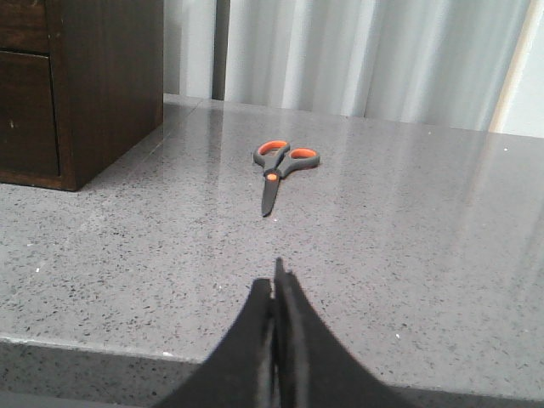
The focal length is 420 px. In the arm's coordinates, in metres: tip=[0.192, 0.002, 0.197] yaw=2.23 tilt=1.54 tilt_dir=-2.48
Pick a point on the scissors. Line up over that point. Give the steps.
Scissors: at (270, 155)
Going straight down, the gripper lands: below the image
Offset right in the image ≈ 0.002 m
Offset up in the image ≈ 0.409 m
Image right, in the arm's axes = (cos(yaw), sin(yaw)) = (cos(2.23), sin(2.23)) = (-0.612, 0.790)
Image up, in the arm's axes = (-sin(yaw), cos(yaw)) = (-0.790, -0.612)
Move = offset right × image right + offset up × image up = 0.002 × (-0.612, 0.790) + 0.409 × (-0.790, -0.612) = (-0.324, -0.249) m
Target = tip + move = (0.192, 0.002) + (-0.324, -0.249) = (-0.132, -0.247) m
Length of the move = √((-0.324)² + (-0.249)²) = 0.409 m
Lined up before the move (within 0.02 m)? 0.409 ≥ 0.02, so no
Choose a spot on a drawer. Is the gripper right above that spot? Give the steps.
Drawer: at (27, 118)
Going straight down, the gripper lands: below the image
Offset right in the image ≈ -0.199 m
Offset up in the image ≈ 0.241 m
Image right, in the arm's axes = (cos(yaw), sin(yaw)) = (cos(2.23), sin(2.23)) = (-0.612, 0.790)
Image up, in the arm's axes = (-sin(yaw), cos(yaw)) = (-0.790, -0.612)
Move = offset right × image right + offset up × image up = -0.199 × (-0.612, 0.790) + 0.241 × (-0.790, -0.612) = (-0.069, -0.305) m
Target = tip + move = (0.192, 0.002) + (-0.069, -0.305) = (0.123, -0.303) m
Length of the move = √((-0.069)² + (-0.305)²) = 0.313 m
Lined up (within 0.02 m)? 0.313 ≥ 0.02, so no
